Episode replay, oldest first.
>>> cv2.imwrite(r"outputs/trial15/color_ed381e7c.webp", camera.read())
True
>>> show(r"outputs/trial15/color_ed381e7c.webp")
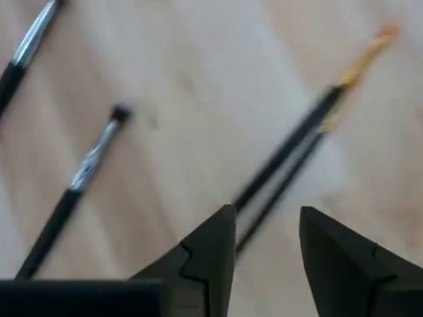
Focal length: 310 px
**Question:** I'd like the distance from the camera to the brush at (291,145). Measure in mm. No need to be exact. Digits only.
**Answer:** 156

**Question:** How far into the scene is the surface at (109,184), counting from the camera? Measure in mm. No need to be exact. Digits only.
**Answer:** 173

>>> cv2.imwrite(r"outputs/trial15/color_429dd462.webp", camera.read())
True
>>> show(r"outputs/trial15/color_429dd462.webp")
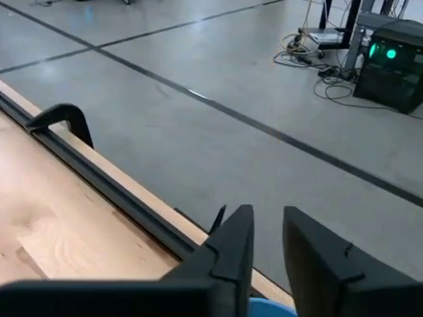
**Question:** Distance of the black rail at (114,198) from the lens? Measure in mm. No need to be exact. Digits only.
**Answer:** 380

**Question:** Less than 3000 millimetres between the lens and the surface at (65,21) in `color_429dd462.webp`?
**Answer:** Nope

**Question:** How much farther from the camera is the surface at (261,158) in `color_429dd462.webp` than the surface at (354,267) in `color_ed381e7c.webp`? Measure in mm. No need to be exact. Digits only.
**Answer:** 1772

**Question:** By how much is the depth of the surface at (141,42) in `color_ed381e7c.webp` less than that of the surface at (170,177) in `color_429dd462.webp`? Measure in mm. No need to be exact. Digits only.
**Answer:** 1517

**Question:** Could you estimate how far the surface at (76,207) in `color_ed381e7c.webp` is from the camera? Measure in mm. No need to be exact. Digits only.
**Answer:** 174

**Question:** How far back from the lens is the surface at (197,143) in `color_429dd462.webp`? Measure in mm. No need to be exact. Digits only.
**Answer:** 1934

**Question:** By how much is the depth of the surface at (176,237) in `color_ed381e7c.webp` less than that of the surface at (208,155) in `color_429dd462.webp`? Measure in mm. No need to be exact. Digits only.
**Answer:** 1687

